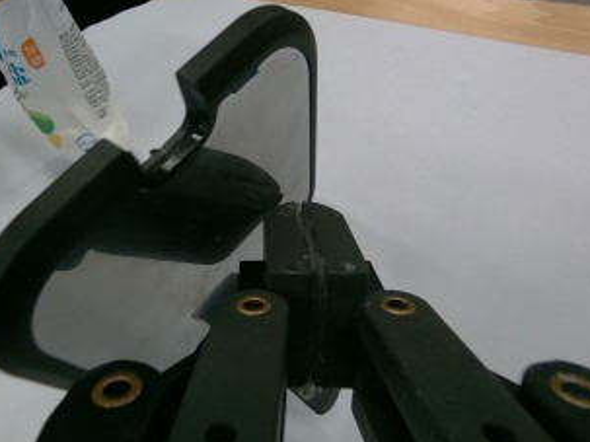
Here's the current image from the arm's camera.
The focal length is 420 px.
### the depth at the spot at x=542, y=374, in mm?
60

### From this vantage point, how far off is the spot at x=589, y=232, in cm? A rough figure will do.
20

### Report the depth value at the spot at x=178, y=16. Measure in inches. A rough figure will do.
18

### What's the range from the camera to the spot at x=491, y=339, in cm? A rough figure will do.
18

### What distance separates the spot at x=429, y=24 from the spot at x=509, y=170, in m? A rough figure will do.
0.19

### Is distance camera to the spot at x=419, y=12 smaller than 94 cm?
yes

